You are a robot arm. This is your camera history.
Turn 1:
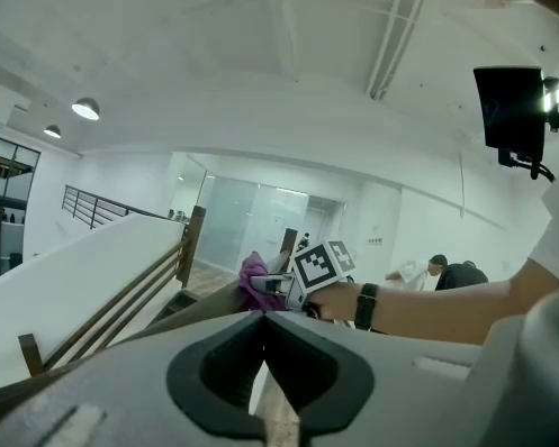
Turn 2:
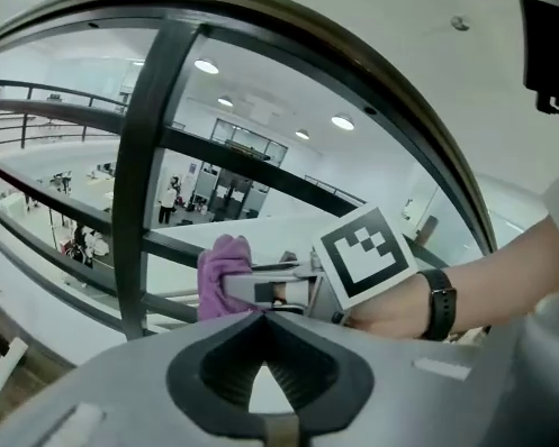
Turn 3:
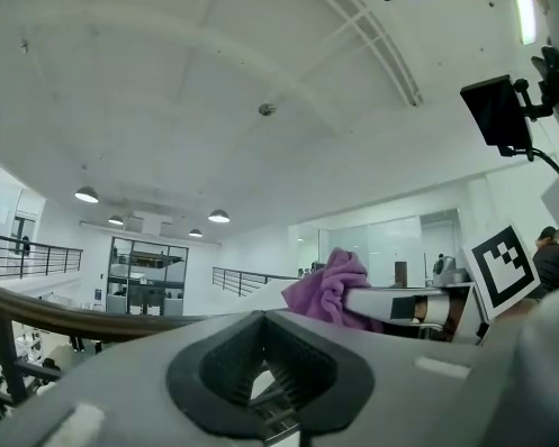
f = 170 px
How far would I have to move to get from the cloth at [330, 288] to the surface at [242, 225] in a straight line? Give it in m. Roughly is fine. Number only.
5.4

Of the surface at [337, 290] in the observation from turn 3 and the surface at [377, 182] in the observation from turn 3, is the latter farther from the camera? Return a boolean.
true

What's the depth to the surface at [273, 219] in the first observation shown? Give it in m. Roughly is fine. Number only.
4.0

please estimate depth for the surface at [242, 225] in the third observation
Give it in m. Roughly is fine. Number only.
5.5

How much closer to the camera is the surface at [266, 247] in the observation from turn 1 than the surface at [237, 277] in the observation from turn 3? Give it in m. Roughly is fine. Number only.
1.7

